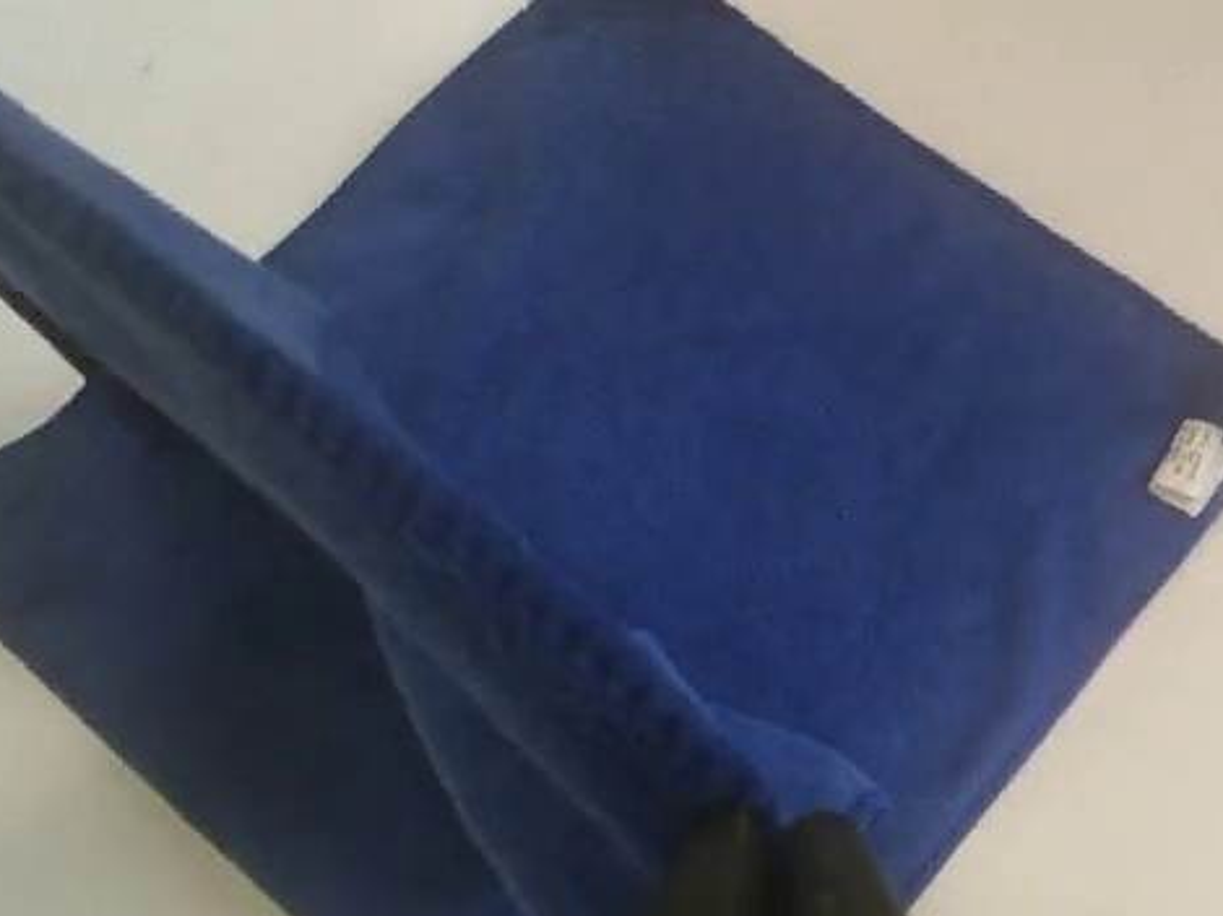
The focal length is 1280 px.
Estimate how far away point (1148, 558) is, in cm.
39.3
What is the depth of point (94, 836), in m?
0.360
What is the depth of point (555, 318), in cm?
40.1
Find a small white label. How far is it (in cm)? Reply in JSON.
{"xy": [1193, 464], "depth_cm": 40.2}
